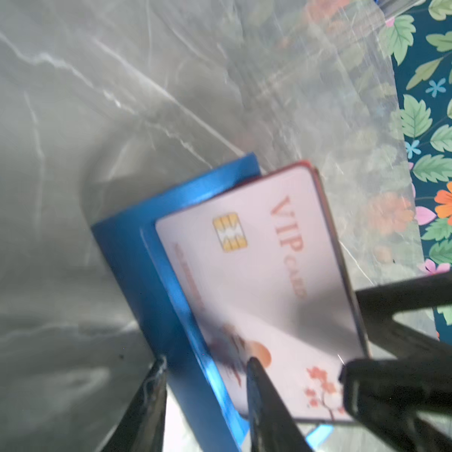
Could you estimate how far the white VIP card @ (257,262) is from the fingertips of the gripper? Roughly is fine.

5 centimeters

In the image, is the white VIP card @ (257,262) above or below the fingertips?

above

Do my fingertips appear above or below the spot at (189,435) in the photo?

above

